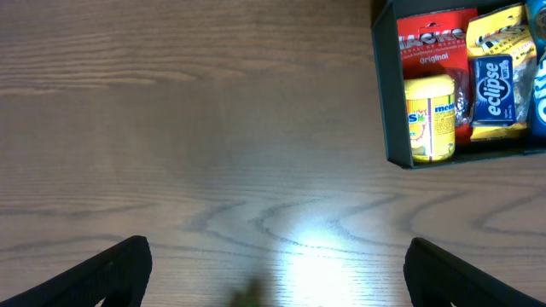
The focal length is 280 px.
Input: What is the depth gap between the gripper fingertips and the box near (395, 124), along the approach direction only? In cm, please.
Output: About 24.5 cm.
Input: Does the end effector have to travel left to line up with the box near (395, 124)? Reply YES or NO.
Output: NO
Input: how much further does the gripper need to advance to be level with the yellow crinkled foil snack packet
In cm, please.
Output: It's 27.0 cm.
Input: Estimate the sideways and vertical offset of the yellow crinkled foil snack packet from the gripper's line of sight. In cm, please.
Output: It needs 25.4 cm to the right and 5.7 cm up.
